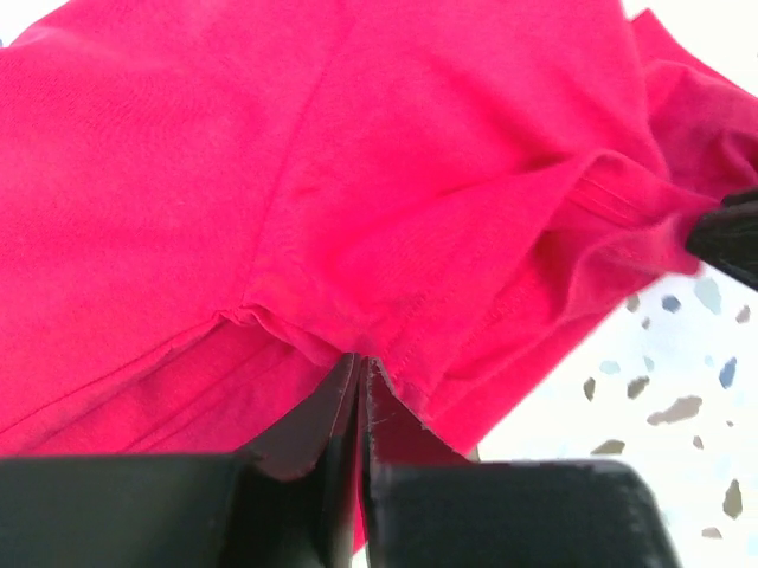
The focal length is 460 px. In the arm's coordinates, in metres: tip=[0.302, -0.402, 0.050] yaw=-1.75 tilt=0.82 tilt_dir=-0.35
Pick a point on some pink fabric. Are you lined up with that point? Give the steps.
Pink fabric: at (254, 189)
Spot straight below the gripper: (360, 362)
Error right in the image ~ -0.034 m
Error up in the image ~ 0.056 m
Image right, in the arm's axes = (cos(yaw), sin(yaw)) = (cos(-1.75), sin(-1.75)) = (-0.178, -0.984)
Image up, in the arm's axes = (-sin(yaw), cos(yaw)) = (0.984, -0.178)
Move = error right * image right + error up * image up = -0.034 * (-0.178, -0.984) + 0.056 * (0.984, -0.178) = (0.061, 0.023) m
Target = tip + move = (0.302, -0.402) + (0.061, 0.023) = (0.363, -0.379) m
Length of the move = sqrt(0.061**2 + 0.023**2) = 0.065 m
Lined up (within 0.02 m)? 0.065 >= 0.02, so no
